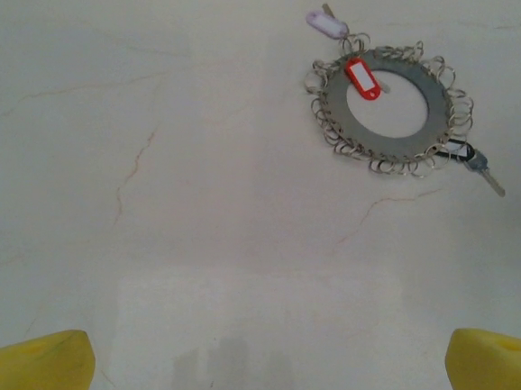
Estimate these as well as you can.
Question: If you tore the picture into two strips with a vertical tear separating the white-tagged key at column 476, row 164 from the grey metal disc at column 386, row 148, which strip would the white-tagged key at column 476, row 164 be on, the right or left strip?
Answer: right

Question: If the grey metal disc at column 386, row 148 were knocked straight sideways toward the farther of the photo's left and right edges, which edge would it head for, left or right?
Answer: left

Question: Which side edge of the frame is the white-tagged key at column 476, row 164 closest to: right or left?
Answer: right

